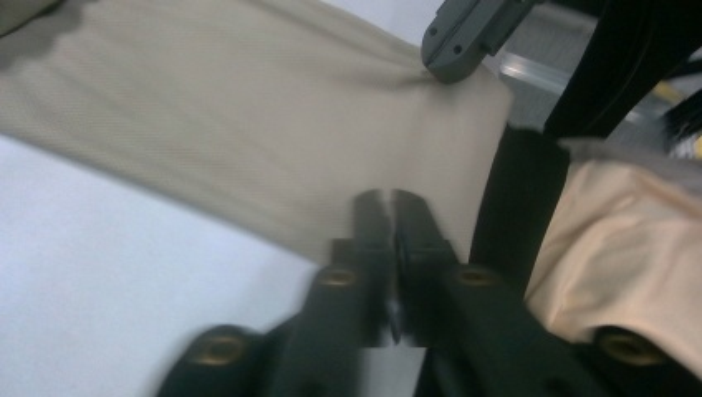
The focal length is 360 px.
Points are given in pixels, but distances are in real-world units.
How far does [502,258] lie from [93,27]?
234 millimetres

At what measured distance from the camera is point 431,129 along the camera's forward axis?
15.3 cm

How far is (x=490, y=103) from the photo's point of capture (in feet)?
0.54

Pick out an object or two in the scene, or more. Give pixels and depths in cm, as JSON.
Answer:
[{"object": "cloth", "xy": [249, 124], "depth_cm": 14.1}]

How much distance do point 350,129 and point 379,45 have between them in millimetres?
48

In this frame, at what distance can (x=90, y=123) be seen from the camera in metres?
0.12

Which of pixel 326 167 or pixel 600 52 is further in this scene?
pixel 600 52

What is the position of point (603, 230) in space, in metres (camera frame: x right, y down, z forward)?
(0.167, 0.021, 0.236)

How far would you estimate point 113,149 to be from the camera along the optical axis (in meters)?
0.12

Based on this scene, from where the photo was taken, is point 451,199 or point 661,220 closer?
point 451,199

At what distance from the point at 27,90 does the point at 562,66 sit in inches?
58.01

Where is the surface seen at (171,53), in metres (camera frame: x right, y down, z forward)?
(-0.076, -0.062, 0.151)

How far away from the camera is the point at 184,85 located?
5.65 inches

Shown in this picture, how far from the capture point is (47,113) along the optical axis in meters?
0.12

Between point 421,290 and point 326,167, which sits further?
point 326,167

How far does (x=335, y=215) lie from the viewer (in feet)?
0.40

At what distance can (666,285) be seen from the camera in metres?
0.20

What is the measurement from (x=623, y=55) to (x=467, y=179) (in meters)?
0.30
